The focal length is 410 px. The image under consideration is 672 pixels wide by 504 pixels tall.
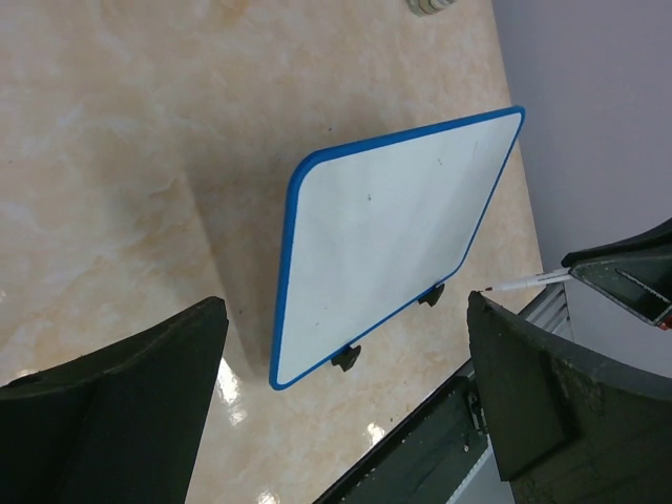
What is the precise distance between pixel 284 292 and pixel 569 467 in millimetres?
206

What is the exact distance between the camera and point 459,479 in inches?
20.92

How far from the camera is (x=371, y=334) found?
1.471 ft

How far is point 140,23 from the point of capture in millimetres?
302

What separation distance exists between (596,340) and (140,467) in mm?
925

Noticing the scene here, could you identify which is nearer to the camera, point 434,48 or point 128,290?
point 128,290

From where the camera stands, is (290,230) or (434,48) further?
(434,48)

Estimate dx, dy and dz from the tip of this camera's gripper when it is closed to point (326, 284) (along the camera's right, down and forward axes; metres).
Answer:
(-0.012, 0.004, 0.151)

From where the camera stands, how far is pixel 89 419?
0.07 m

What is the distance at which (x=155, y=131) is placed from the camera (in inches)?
12.06

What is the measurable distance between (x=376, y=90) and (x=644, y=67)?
0.47 metres

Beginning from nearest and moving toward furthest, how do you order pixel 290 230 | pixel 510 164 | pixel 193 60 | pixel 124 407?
pixel 124 407 → pixel 290 230 → pixel 193 60 → pixel 510 164

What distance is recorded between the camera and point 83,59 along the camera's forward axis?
0.28m

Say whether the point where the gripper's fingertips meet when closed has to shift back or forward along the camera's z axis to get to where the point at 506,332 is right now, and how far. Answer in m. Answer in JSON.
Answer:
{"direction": "back", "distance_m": 0.035}

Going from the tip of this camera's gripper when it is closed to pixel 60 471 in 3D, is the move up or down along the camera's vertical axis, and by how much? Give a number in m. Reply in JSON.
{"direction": "down", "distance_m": 0.017}

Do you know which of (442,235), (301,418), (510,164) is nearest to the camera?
(301,418)

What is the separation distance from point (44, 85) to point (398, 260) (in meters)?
0.29

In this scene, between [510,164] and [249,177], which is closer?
[249,177]

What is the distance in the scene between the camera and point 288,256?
25.0 centimetres

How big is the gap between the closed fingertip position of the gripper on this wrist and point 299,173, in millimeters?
96

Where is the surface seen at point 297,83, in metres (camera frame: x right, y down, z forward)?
(-0.043, -0.166, 0.401)

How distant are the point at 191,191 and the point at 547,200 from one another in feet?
2.30

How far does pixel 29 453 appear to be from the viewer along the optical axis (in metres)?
0.06

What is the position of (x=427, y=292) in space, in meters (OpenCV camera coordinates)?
(0.102, 0.047, 0.483)

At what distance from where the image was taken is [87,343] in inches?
10.50

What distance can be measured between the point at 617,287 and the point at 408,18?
0.41m

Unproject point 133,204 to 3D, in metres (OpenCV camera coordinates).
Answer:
(-0.149, -0.035, 0.292)
